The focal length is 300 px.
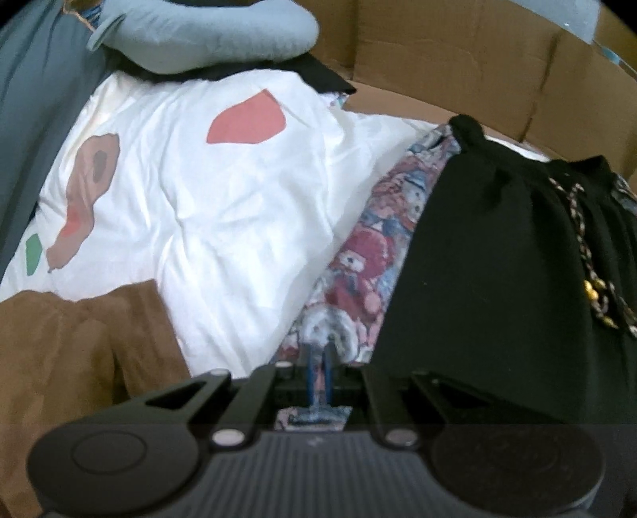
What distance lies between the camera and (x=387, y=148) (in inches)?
10.42

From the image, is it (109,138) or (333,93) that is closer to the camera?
(109,138)

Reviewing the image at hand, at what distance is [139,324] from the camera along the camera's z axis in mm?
158

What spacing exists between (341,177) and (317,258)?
3.20 inches

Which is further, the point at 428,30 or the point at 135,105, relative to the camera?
the point at 428,30

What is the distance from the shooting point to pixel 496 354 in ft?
0.519

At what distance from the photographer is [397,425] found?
60 mm

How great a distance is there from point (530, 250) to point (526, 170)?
11.2cm

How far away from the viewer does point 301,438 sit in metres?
0.058

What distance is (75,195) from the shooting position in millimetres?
202

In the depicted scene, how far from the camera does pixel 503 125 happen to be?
345mm

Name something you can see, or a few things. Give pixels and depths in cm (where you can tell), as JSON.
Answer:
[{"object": "white quilt", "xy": [207, 207], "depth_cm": 20.3}, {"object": "braided drawstring", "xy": [585, 255]}, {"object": "black garment", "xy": [497, 279], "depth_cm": 18.1}, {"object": "teddy-bear print cloth", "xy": [370, 255], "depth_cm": 17.0}, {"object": "brown garment", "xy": [71, 351], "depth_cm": 10.2}, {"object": "grey-blue cushion", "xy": [198, 31], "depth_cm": 19.7}]

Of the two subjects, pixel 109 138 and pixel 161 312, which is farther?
pixel 109 138

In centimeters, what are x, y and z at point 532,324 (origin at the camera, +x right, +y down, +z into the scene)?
(15.0, 3.6, 16.4)

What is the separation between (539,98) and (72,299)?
1.932 feet

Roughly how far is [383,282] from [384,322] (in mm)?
23

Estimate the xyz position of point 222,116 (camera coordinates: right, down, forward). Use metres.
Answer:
(-0.081, -0.134, 0.219)

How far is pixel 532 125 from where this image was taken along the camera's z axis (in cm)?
31.4
